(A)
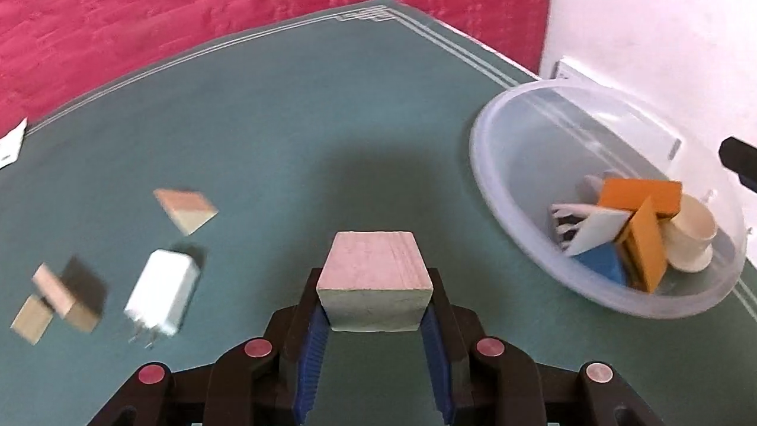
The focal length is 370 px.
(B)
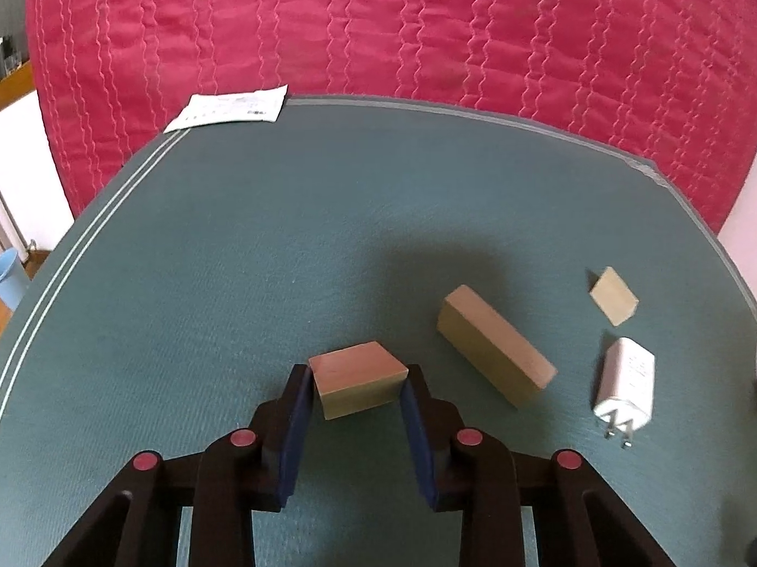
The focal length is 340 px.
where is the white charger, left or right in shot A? Left.
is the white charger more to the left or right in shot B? Right.
